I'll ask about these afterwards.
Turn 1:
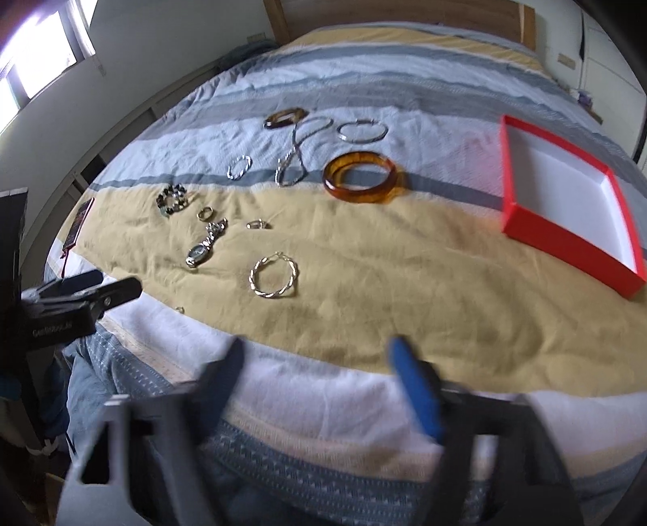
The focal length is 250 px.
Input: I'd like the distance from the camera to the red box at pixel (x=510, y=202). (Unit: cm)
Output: 15.8cm
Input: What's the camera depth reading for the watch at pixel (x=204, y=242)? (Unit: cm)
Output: 23.8cm
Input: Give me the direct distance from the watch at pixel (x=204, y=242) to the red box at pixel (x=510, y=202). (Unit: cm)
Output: 29.4cm
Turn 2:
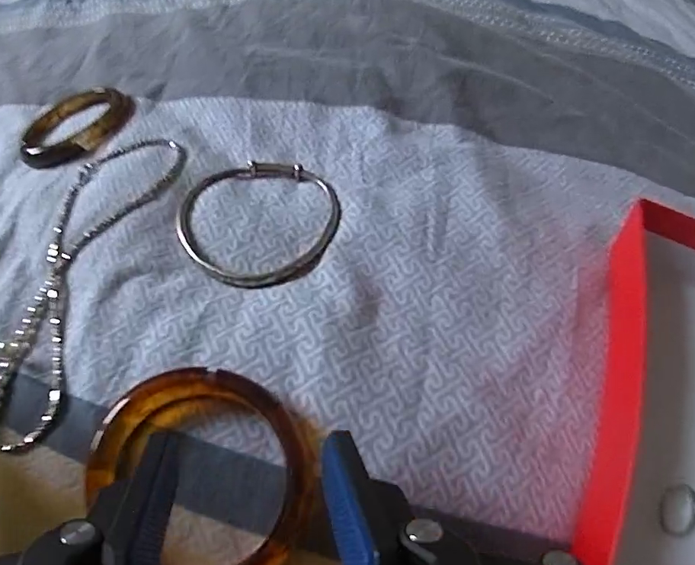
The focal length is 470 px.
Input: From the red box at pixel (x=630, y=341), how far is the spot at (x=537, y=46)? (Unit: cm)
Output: 25.2cm
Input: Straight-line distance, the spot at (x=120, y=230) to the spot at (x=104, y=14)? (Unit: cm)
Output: 32.4cm
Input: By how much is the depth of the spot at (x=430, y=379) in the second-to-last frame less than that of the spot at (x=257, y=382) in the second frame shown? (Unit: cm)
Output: 8.1cm
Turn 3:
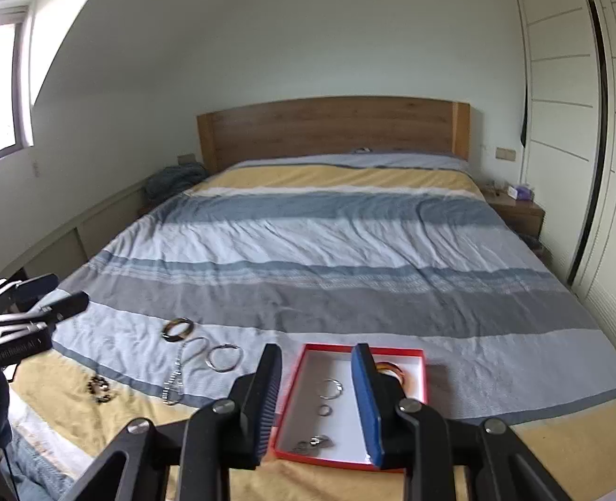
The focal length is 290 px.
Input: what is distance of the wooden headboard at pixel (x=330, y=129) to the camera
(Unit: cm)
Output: 173.8cm
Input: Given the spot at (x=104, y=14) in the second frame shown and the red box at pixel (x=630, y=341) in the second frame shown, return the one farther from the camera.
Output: The spot at (x=104, y=14) in the second frame shown
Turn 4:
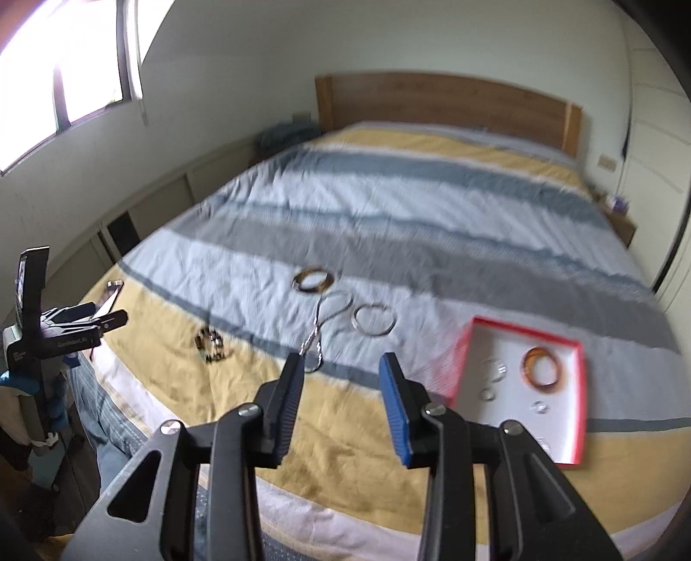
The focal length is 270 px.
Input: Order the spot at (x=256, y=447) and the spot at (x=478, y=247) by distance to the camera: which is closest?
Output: The spot at (x=256, y=447)
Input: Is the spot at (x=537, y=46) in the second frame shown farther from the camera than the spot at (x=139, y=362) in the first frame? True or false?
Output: True
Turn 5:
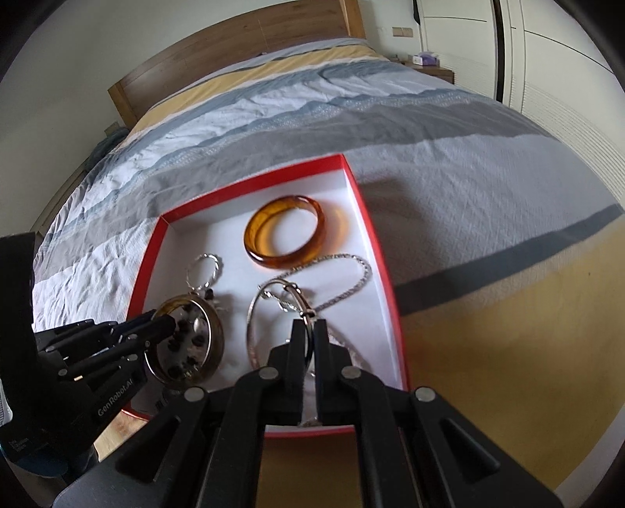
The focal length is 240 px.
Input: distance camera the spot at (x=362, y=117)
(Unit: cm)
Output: 32.6cm
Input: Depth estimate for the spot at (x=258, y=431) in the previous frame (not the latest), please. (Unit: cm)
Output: 6.8cm
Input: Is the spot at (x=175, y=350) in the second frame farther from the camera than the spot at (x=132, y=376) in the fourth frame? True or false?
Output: False
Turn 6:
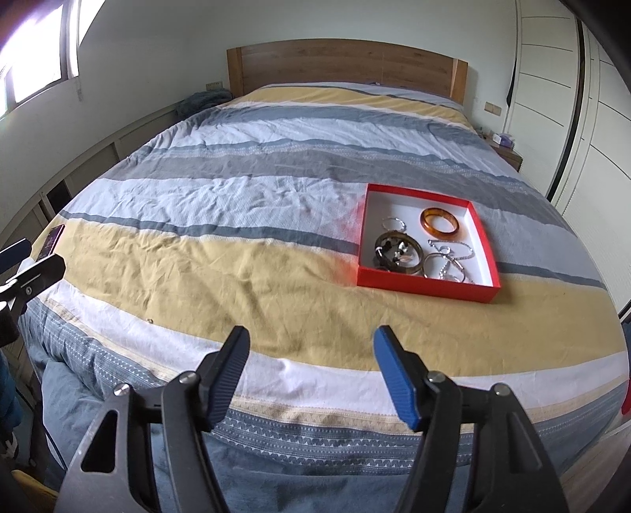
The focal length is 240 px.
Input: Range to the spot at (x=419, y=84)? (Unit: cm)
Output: 127.3cm
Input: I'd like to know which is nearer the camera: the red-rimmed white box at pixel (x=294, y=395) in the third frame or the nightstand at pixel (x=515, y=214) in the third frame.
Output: The red-rimmed white box
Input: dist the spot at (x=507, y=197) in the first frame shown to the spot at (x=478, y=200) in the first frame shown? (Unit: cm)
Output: 3.2cm
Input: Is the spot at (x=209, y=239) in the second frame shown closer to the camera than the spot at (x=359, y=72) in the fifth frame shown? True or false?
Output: True
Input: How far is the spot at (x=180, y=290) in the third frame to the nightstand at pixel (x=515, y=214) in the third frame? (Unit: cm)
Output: 178.7cm
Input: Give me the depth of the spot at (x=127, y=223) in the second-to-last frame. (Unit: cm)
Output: 31.2cm
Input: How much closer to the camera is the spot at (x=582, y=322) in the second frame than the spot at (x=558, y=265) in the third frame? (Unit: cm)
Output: 103.0cm
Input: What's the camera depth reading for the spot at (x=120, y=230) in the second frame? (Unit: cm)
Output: 19.3cm
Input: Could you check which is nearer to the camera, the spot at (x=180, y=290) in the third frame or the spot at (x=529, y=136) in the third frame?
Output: The spot at (x=180, y=290) in the third frame
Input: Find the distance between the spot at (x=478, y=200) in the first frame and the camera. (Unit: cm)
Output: 20.1cm
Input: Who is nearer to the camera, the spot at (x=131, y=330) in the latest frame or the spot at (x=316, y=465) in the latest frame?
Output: The spot at (x=316, y=465) in the latest frame
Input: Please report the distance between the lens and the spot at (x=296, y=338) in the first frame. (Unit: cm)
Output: 16.6cm
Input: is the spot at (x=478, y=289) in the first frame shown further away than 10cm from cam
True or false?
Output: True
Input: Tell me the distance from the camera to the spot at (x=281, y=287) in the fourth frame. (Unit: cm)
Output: 50.6cm
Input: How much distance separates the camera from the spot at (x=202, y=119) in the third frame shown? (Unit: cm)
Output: 182.8cm
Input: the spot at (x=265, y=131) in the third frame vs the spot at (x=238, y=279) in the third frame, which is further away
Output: The spot at (x=265, y=131) in the third frame
